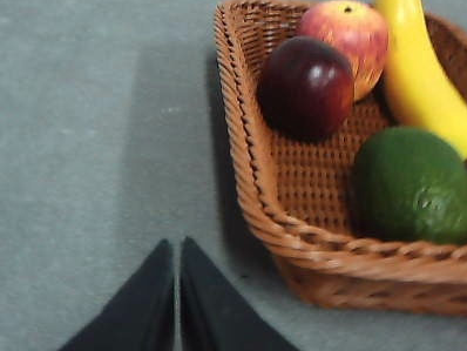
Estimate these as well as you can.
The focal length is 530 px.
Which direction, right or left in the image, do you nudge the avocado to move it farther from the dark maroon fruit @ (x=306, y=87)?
Right
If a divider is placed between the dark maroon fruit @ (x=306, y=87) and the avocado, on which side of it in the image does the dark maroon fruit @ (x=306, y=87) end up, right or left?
Left
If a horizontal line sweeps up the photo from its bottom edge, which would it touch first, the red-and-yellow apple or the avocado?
The avocado
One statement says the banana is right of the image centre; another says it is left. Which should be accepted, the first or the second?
The first
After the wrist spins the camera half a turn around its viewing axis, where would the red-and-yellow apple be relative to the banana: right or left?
Right
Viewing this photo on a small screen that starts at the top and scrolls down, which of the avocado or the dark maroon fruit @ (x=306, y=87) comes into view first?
The dark maroon fruit
